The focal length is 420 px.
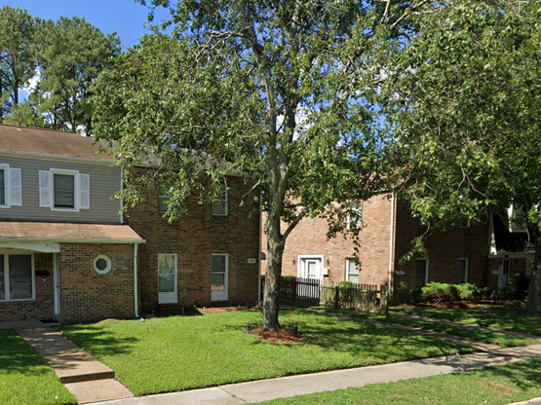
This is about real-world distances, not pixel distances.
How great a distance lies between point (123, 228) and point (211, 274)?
4.05m

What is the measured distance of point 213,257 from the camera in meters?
17.3

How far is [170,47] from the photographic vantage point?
11382 mm

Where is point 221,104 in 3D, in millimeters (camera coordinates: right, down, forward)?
(-1241, -2484, 10628)

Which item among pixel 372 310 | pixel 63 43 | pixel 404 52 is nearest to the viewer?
pixel 404 52

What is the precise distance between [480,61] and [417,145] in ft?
6.81

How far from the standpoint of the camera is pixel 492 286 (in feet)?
76.0

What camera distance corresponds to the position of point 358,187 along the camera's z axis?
1015 centimetres

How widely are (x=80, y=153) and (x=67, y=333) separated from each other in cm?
664

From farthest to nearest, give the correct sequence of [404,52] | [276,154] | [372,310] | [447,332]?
[372,310], [447,332], [276,154], [404,52]

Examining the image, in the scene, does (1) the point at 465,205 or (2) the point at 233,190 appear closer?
(1) the point at 465,205

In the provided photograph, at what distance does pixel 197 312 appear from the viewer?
610 inches

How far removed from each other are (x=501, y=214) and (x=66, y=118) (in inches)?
1193

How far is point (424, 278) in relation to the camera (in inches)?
813

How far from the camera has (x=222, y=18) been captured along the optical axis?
12116 mm

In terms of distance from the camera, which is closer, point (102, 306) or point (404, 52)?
point (404, 52)

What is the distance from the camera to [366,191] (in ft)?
39.4

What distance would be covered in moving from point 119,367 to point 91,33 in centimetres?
3090

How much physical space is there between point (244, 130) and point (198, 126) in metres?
1.16

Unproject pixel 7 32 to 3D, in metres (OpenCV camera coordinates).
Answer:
(-20.40, -13.18, 31.92)

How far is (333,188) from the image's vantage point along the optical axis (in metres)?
9.43

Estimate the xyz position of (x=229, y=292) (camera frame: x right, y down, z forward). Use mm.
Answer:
(-1698, 3723, 17311)

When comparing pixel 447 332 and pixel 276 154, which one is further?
pixel 447 332
